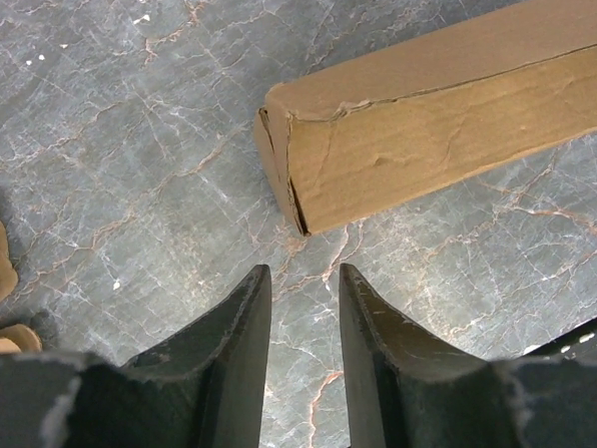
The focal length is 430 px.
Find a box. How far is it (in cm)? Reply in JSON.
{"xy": [413, 116], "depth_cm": 16.0}
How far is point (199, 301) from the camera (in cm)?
25.8
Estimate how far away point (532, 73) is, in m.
0.165
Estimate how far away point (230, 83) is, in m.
0.246
